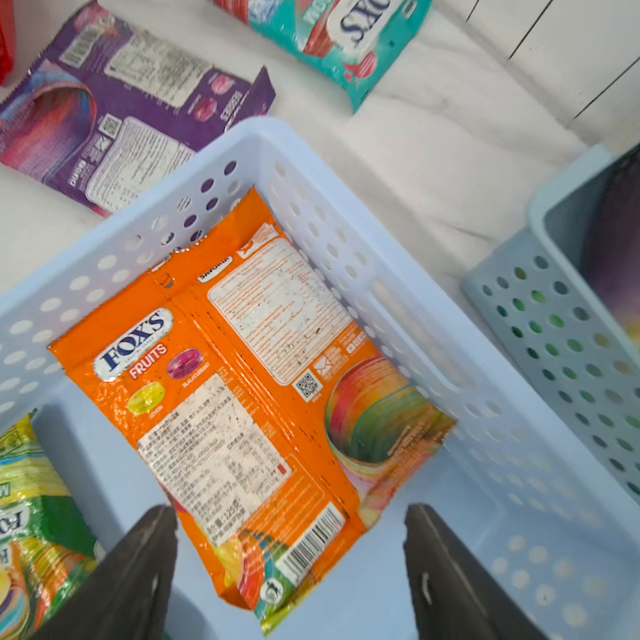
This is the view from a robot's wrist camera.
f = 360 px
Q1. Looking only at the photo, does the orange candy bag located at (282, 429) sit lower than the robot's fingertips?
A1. No.

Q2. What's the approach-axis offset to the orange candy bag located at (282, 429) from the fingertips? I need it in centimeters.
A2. 7.4 cm.

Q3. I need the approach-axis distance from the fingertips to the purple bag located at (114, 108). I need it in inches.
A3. Looks like 8.3 in.

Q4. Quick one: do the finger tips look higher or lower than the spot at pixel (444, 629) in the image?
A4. In the image, the finger tips appear higher than the spot at pixel (444, 629).

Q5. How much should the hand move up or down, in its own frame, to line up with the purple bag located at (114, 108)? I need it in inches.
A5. The up/down offset of the purple bag located at (114, 108) from the tool axis, in the tool frame, is 3.9 in up.

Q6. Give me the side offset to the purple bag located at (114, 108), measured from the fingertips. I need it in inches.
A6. For the purple bag located at (114, 108): 4.7 in left.

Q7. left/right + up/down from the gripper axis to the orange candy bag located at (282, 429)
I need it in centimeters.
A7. In the gripper frame, pointing the fingers straight at the orange candy bag located at (282, 429) calls for a shift of 0.6 cm left and 3.8 cm down.

